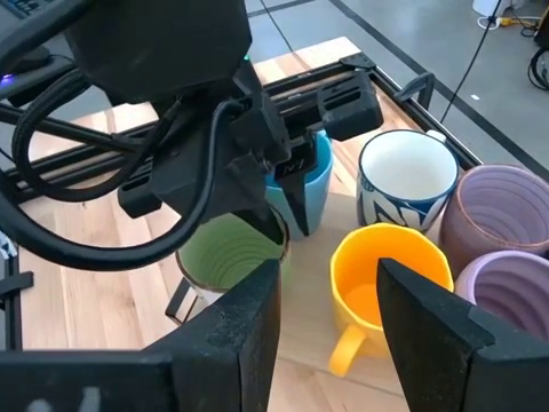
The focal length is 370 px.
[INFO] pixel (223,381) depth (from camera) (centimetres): 5.2
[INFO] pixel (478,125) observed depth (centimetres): 190.0
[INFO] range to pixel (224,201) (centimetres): 19.1
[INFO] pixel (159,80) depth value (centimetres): 14.6
